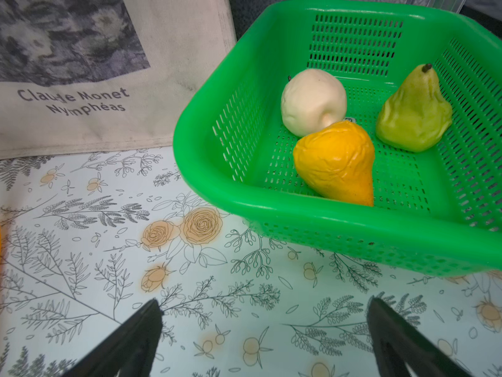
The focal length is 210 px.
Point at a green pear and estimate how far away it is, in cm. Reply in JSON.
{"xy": [414, 118], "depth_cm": 22.3}
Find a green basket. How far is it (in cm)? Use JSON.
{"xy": [464, 214], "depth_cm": 19.2}
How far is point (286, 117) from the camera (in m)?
0.24
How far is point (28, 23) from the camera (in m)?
0.17
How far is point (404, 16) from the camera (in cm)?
30.7
